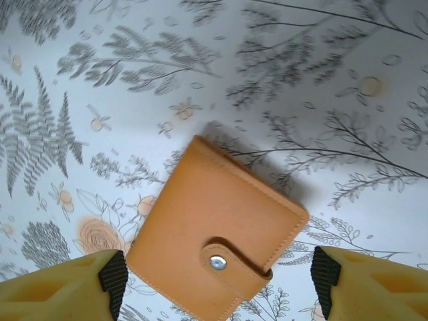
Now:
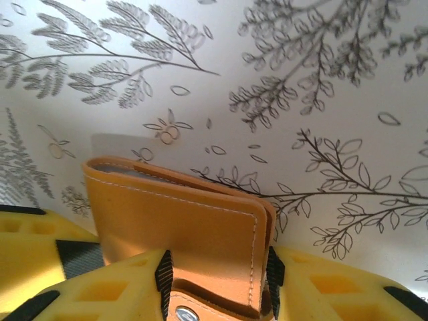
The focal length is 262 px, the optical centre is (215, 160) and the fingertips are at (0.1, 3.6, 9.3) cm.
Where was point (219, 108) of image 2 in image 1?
[219, 97]
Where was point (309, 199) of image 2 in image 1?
[268, 154]
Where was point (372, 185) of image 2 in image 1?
[302, 143]
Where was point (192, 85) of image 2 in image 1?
[204, 83]
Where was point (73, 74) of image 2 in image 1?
[125, 72]
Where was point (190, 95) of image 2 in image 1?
[203, 89]
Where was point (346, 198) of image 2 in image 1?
[288, 152]
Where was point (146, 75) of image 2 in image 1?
[176, 75]
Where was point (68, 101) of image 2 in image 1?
[117, 89]
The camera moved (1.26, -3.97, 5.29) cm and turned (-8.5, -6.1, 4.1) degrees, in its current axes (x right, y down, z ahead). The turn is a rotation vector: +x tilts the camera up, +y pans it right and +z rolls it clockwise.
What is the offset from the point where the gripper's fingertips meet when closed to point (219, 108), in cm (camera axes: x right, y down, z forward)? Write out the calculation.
Match in image 1: (219, 97)
Lens distortion: small
Without the rotation = (219, 97) rotated by (8.5, 6.1, -4.1) degrees = (242, 52)
Shift in y = 52 - 108 = -56 px
Pixels from centre = 52 - 160 = -108 px
Depth = (focal length * move down - pixels from centre * move ahead) / shift = (262 * (-3.97) - (-108) * 5.29) / (-56) = (-1040.14 - (-571.32)) / (-56) = -468.82 / (-56) = 8.4 cm
Right of the camera = (x - centre x) * depth / focal length = (219 - 215) * 8.4 / 262 = 0.1 cm
Down from the camera = (y - centre y) * depth / focal length = (108 - 160) * 8.4 / 262 = -1.7 cm
From the fingertips = (right, down, depth) - fingertips = (0.1, -1.7, 8.4) - (0.1, 3.6, 9.3) = (0.0, -5.3, -0.9) cm
Between the fingers? no
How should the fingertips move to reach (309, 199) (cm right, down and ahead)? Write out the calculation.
Match in image 1: (268, 154)
Lens distortion: small
Without the rotation = (268, 154) rotated by (8.5, 6.1, -4.1) degrees = (297, 109)
Shift in y = 109 - 199 = -90 px
Pixels from centre = 109 - 160 = -51 px
Depth = (focal length * move down - pixels from centre * move ahead) / shift = (262 * (-3.97) - (-51) * 5.29) / (-90) = (-1040.14 - (-269.79)) / (-90) = -770.35 / (-90) = 8.6 cm
Right of the camera = (x - centre x) * depth / focal length = (309 - 215) * 8.6 / 262 = 3.1 cm
Down from the camera = (y - centre y) * depth / focal length = (199 - 160) * 8.6 / 262 = 1.3 cm
From the fingertips = (right, down, depth) - fingertips = (3.1, 1.3, 8.6) - (0.1, 3.6, 9.3) = (3.0, -2.3, -0.7) cm
Between the fingers? no
